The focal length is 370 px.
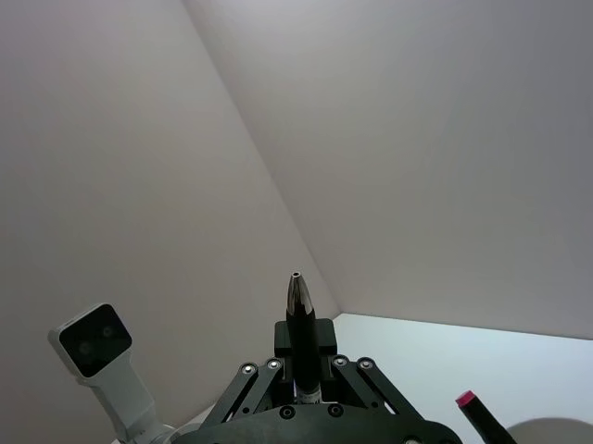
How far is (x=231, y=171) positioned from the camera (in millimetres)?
852

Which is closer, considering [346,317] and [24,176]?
[24,176]

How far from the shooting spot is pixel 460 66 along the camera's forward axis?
0.428 m

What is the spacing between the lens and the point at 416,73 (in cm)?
47.9

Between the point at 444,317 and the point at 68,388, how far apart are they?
26.78 inches

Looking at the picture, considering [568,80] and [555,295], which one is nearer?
[568,80]

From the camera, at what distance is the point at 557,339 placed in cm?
48.7

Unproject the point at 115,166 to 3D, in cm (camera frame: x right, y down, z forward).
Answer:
(-35.5, -11.2, 72.0)

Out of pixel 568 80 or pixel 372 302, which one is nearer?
pixel 568 80

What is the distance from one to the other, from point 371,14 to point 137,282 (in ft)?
2.037

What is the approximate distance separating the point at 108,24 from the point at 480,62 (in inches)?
28.24

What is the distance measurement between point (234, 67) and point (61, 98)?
358 mm

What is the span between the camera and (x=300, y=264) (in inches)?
36.21

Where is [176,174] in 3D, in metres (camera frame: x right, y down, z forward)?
(-0.254, -0.104, 0.784)

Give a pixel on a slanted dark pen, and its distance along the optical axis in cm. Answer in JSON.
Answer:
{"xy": [298, 319], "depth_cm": 13.9}

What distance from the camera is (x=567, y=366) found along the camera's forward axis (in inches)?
17.29

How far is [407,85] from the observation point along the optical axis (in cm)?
49.8

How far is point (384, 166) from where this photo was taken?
0.603 m
